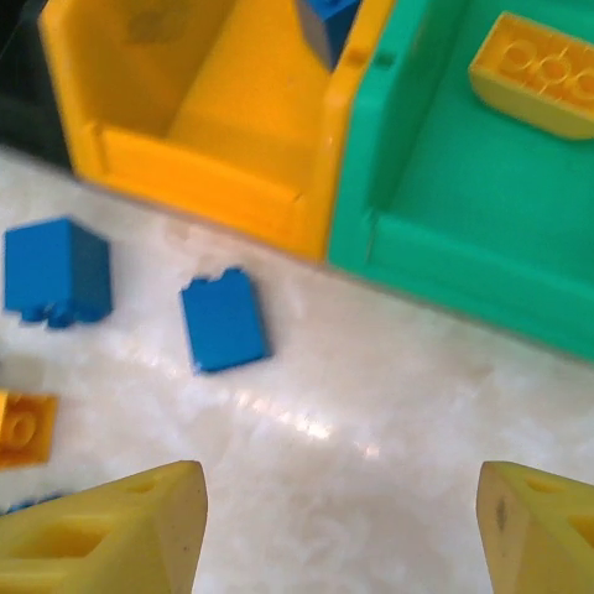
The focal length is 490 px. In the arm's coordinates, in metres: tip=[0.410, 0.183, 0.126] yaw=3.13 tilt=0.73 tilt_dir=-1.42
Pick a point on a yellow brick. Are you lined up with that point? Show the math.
Yellow brick: at (556, 71)
Where the gripper would land if lowered straight down: (379, 458)
Gap right in the picture: about 0.083 m
Gap up in the picture: about 0.160 m
Picture right, in the arm's axes = (cos(yaw), sin(yaw)) = (cos(3.13), sin(3.13)) = (-1.000, 0.012)
Picture up, in the arm's axes = (-sin(yaw), cos(yaw)) = (-0.012, -1.000)
Move = gap right * picture right + gap up * picture up = 0.083 * (-1.000, 0.012) + 0.160 * (-0.012, -1.000) = (-0.085, -0.159) m
New position = tip + move = (0.410, 0.183) + (-0.085, -0.159) = (0.325, 0.024) m
Length of the move = sqrt((-0.085)^2 + (-0.159)^2) = 0.180 m
Lined up (within 0.02 m)? 0.180 >= 0.02, so no
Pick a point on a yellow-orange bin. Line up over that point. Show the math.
Yellow-orange bin: at (203, 173)
Where the gripper would land if lowered straight down: (379, 458)
Gap right in the picture: about -0.063 m
Gap up in the picture: about 0.110 m
Picture right, in the arm's axes = (cos(yaw), sin(yaw)) = (cos(3.13), sin(3.13)) = (-1.000, 0.012)
Picture up, in the arm's axes = (-sin(yaw), cos(yaw)) = (-0.012, -1.000)
Move = gap right * picture right + gap up * picture up = -0.063 * (-1.000, 0.012) + 0.110 * (-0.012, -1.000) = (0.062, -0.111) m
New position = tip + move = (0.410, 0.183) + (0.062, -0.111) = (0.472, 0.072) m
Length of the move = sqrt(0.062^2 + (-0.111)^2) = 0.127 m
Already lined up (within 0.02 m)? 0.127 >= 0.02, so no
